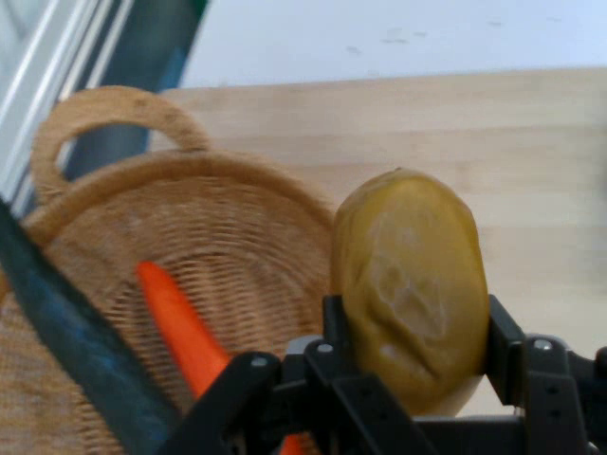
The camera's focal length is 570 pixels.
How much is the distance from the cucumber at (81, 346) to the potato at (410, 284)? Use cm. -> roughly 23 cm
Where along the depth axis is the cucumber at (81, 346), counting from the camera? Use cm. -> roughly 32 cm
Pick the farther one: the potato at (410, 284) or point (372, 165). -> point (372, 165)
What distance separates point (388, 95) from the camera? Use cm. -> roughly 43 cm
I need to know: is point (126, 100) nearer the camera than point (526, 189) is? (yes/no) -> yes
